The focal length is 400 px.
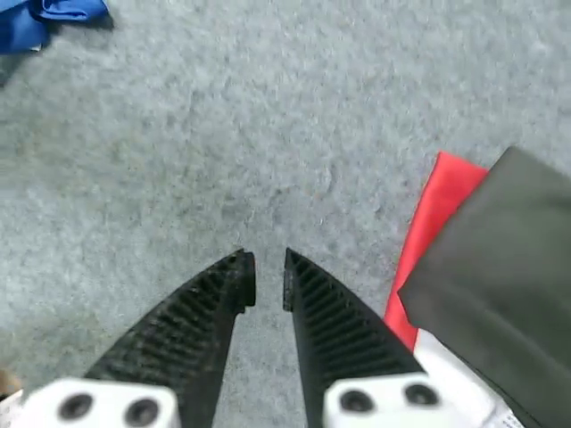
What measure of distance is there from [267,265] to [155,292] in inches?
3.44

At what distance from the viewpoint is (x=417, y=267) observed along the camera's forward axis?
27.9cm

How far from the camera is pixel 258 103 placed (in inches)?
12.49

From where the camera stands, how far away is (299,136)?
1.017ft

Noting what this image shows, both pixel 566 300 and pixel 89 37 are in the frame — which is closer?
pixel 566 300

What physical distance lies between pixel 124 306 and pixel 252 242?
0.108 metres

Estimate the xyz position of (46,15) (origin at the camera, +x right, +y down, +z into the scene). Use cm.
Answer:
(-18.2, -15.2, 31.6)

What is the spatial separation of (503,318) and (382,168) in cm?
12.8

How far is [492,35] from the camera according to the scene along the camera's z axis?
0.986ft

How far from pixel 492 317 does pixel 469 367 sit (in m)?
0.037

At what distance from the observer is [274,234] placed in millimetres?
302

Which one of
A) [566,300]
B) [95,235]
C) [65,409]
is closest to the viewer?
[65,409]

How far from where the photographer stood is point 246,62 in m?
0.323

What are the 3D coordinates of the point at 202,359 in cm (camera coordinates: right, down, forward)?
(-1.7, 3.3, 9.0)

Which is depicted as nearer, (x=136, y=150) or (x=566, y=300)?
(x=566, y=300)

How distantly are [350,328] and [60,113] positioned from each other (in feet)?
1.080

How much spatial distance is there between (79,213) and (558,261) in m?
0.348

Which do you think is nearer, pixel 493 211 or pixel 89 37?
pixel 493 211

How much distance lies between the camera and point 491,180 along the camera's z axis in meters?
0.279

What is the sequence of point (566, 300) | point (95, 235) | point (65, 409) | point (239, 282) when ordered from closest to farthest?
point (65, 409) < point (239, 282) < point (566, 300) < point (95, 235)

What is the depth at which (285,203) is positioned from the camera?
304 mm

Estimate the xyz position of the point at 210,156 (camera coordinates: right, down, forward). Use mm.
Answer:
(-55, -42, 316)

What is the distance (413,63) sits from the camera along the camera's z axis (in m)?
0.305
